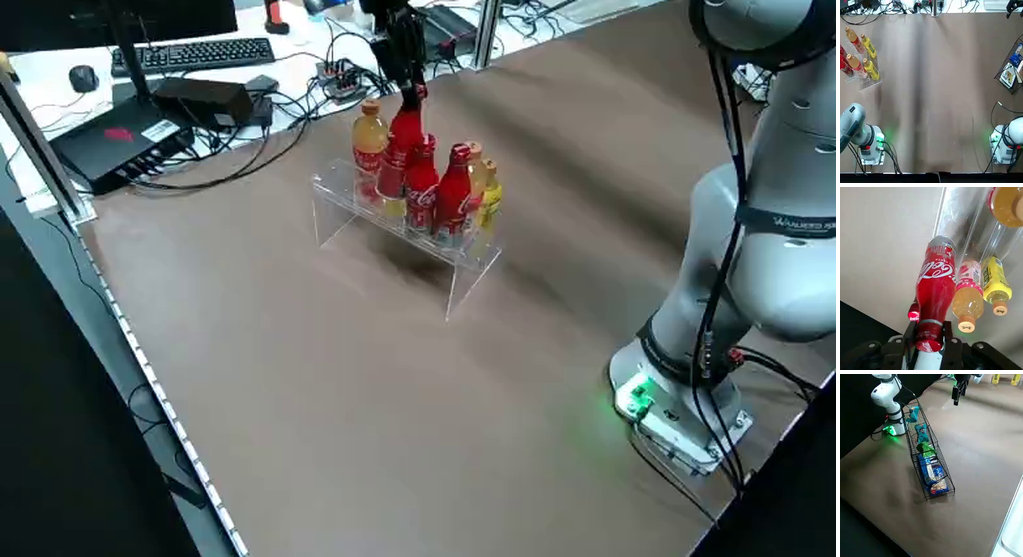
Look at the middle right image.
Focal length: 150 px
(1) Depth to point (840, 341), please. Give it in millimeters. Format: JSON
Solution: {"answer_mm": 693}
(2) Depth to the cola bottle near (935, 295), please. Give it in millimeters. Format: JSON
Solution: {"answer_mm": 157}
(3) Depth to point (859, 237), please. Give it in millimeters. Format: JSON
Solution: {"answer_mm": 566}
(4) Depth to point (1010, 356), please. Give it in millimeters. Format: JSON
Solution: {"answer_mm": 725}
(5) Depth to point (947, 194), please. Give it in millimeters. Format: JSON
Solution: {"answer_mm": 417}
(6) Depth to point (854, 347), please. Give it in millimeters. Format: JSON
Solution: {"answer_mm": 704}
